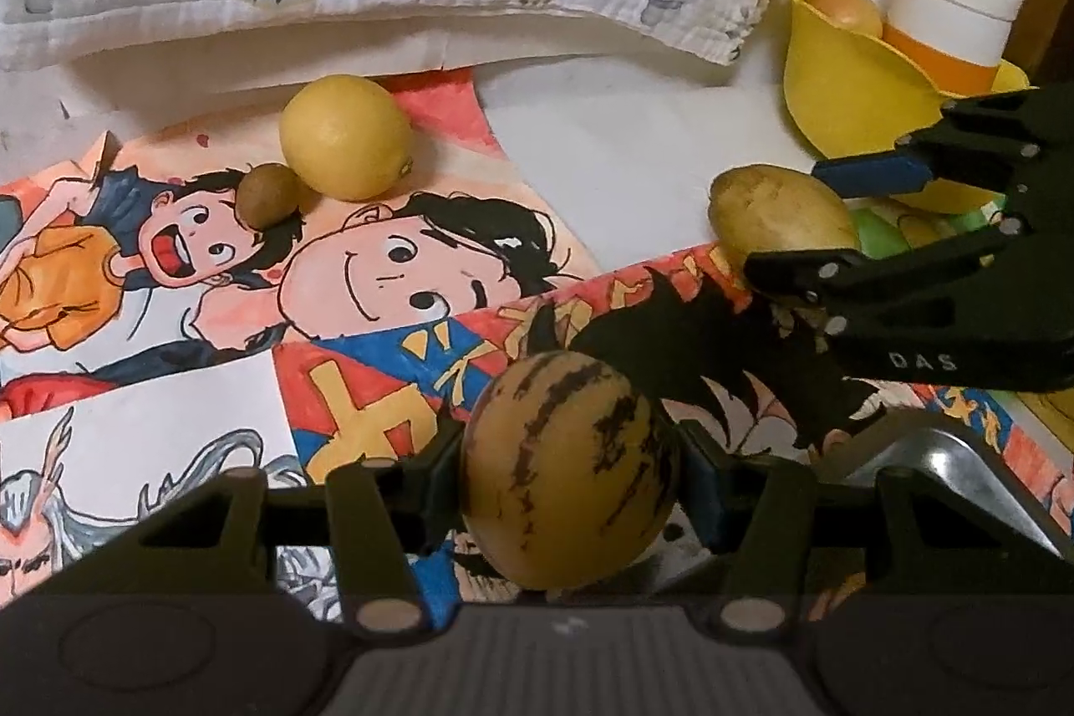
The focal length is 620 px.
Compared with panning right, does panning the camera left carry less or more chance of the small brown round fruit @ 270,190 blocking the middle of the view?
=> More
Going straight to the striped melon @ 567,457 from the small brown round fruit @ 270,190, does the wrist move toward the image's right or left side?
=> Right
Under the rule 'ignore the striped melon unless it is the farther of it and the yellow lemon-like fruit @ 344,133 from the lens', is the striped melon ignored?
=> Yes
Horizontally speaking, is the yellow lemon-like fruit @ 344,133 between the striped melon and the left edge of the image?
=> Yes
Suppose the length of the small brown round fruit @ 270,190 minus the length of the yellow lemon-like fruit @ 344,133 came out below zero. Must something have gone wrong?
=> No
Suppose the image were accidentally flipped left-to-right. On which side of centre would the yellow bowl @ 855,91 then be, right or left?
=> Left
